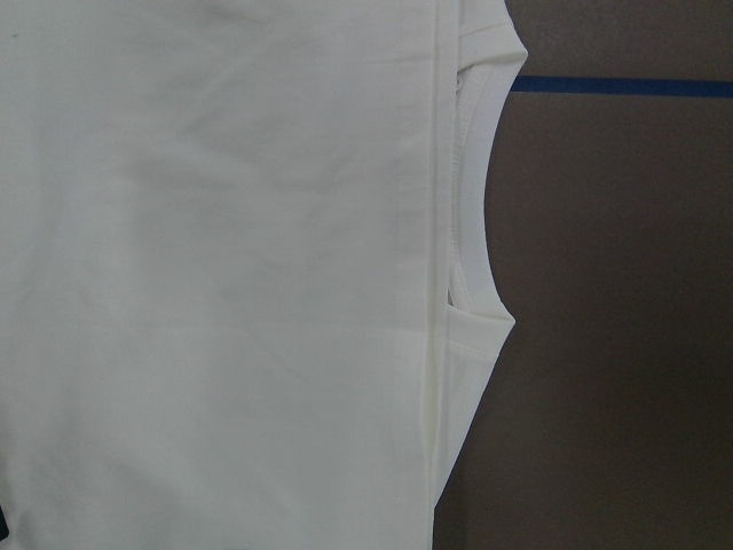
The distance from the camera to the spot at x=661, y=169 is 32.1 cm.
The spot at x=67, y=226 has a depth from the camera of 34.1 cm.
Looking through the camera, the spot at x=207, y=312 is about 33.2 cm away.
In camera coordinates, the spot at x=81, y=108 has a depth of 34.4 cm.
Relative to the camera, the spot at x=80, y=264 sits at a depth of 33.9 cm.
